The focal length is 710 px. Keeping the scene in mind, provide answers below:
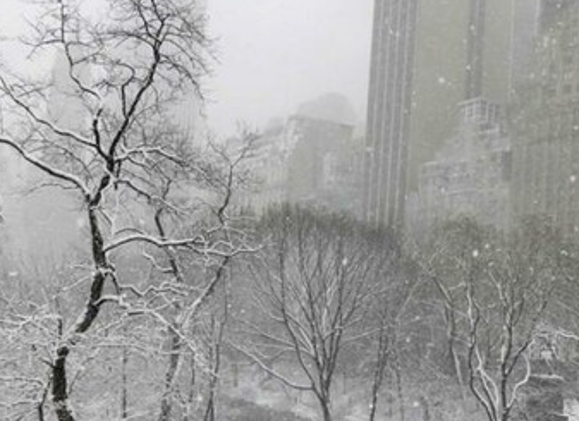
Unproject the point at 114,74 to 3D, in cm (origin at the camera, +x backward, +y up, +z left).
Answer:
(-1822, 335, 431)

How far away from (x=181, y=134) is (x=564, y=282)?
27369 millimetres

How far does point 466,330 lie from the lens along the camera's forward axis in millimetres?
44075

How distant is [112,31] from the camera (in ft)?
56.6

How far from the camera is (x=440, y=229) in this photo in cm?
4490

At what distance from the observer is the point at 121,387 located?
31.1 meters

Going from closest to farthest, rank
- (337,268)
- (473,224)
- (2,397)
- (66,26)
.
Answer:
(66,26)
(2,397)
(337,268)
(473,224)

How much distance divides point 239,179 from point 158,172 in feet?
16.8

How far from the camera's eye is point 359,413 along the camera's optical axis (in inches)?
1843

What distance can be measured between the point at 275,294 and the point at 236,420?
50.8 feet

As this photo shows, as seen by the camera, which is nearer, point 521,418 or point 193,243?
point 193,243

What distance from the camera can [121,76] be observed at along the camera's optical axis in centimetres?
1843

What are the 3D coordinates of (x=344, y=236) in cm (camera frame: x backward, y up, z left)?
(-3578, -132, -282)

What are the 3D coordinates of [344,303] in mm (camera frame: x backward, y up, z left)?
(-35518, -4715, -2802)

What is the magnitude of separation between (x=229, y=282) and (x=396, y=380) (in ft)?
48.0

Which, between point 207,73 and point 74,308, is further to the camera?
point 74,308

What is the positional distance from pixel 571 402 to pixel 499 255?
21.4 m

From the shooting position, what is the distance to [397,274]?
3952 cm

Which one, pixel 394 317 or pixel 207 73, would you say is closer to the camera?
pixel 207 73

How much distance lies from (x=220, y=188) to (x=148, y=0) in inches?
220

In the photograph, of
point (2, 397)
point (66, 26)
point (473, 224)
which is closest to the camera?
point (66, 26)

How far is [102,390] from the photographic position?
34.5m

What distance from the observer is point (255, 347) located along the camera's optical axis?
4593 centimetres
